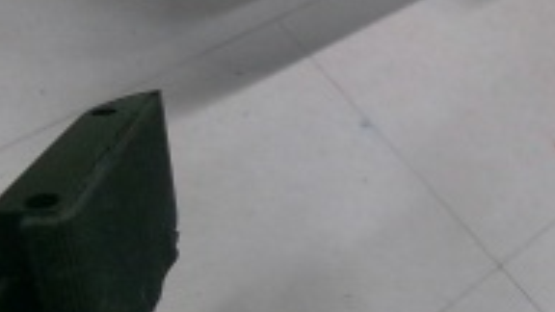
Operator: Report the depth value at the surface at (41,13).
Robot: 18.2 cm
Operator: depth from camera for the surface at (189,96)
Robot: 16.8 cm
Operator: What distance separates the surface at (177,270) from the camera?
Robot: 14.2 cm
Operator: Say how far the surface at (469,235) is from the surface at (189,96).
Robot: 8.0 cm
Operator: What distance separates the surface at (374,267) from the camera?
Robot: 14.3 cm
